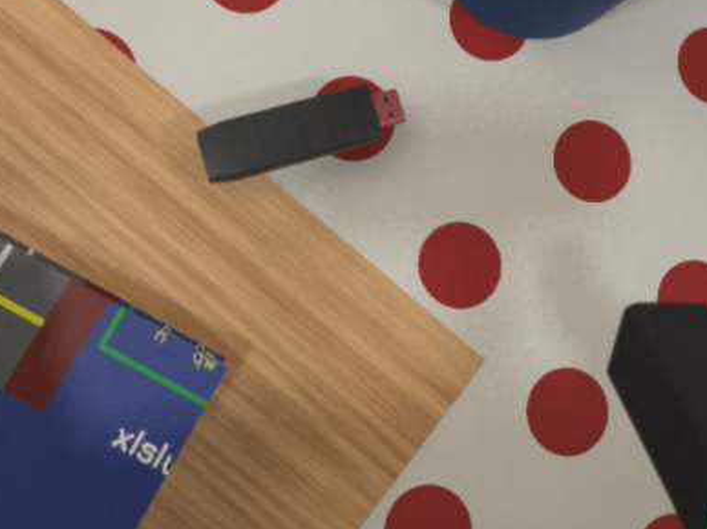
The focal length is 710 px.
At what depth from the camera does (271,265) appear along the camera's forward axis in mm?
163

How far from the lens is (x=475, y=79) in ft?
0.573

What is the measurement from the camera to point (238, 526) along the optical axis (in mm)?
160

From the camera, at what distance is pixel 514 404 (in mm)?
174

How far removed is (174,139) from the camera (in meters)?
0.159

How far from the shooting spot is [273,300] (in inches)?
6.41

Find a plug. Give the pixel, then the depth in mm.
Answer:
(296, 132), 157 mm

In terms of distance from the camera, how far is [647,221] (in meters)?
0.183

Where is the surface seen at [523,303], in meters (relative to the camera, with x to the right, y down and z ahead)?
(0.041, 0.009, 0.175)

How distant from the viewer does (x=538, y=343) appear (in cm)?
17.6
